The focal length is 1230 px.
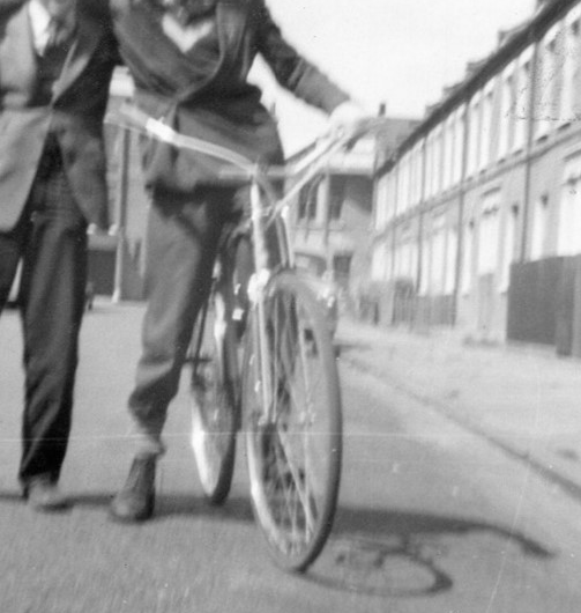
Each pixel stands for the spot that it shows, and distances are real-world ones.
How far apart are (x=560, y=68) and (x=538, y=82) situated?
0.24 feet

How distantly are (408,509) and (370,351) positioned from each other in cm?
41

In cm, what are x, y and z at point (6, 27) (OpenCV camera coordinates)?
(-65, -64, 277)

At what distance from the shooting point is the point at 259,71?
9.56 ft

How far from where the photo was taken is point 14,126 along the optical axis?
2.80 metres

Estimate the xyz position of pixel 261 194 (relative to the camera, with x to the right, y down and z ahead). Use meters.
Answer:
(-0.07, -0.26, 2.91)

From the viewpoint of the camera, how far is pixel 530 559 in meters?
2.97

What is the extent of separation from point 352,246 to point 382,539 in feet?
2.32

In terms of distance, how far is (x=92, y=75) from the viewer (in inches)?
111

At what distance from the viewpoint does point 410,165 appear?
3138 mm

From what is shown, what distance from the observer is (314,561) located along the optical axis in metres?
2.82

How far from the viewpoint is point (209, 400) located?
9.93ft

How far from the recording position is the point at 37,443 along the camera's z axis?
9.20 ft

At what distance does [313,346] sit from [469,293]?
1.67 feet

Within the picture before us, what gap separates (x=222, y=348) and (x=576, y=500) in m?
0.96

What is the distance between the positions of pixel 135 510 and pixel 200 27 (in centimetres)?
115

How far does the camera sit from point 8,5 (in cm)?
277

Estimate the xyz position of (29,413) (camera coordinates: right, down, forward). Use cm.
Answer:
(-60, 25, 281)
